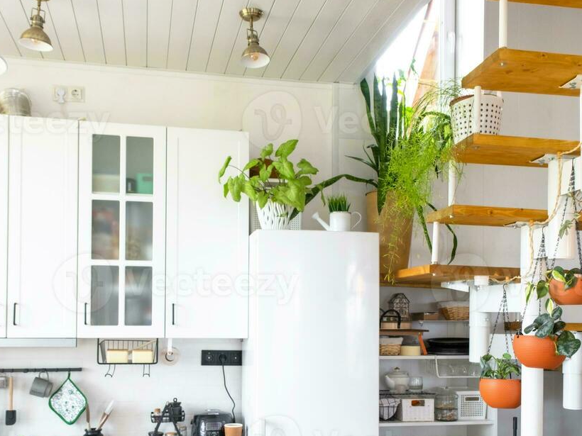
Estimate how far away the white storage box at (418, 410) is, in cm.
367.0
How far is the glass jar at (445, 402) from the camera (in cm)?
376.0
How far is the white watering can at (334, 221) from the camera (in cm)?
322.9
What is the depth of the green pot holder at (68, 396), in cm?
346.7
